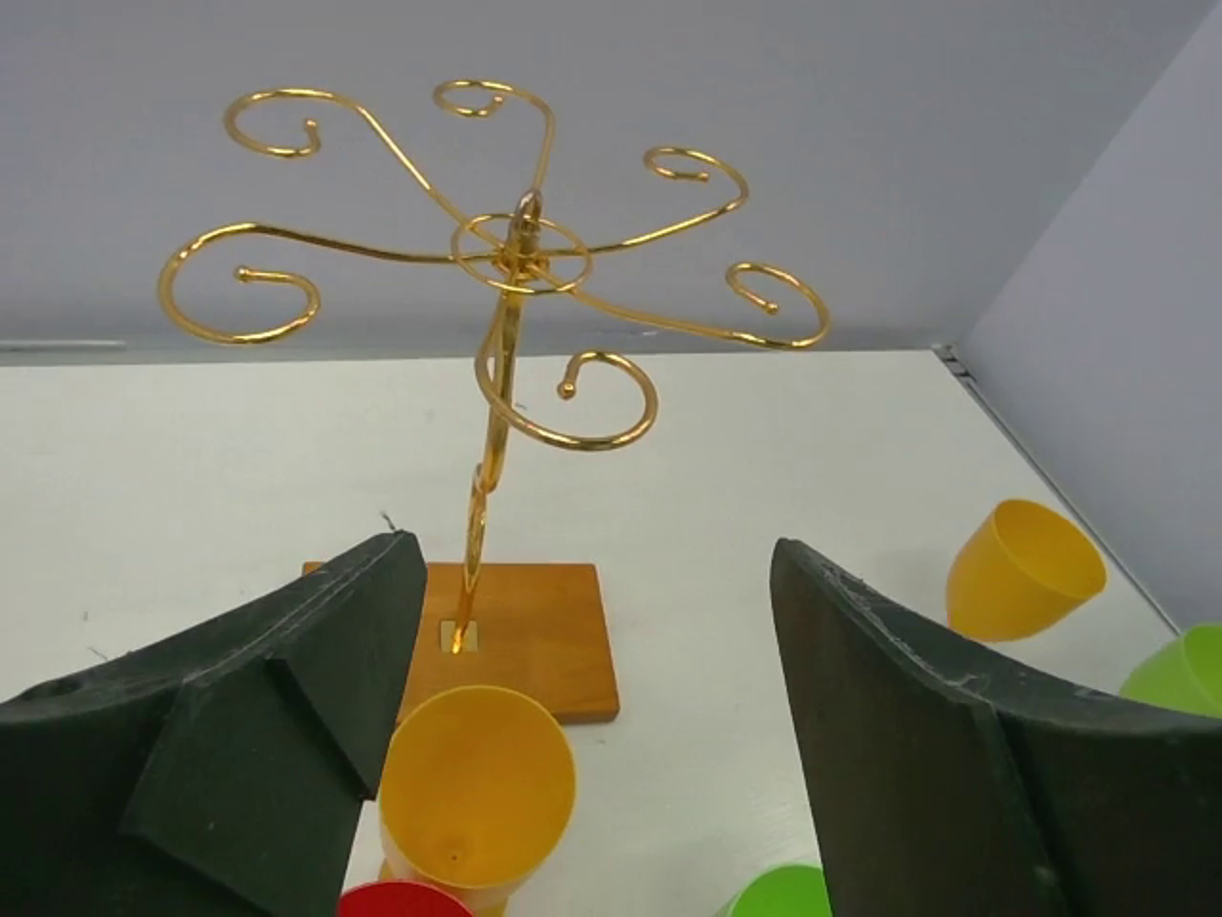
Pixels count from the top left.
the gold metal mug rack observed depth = 297 millimetres.
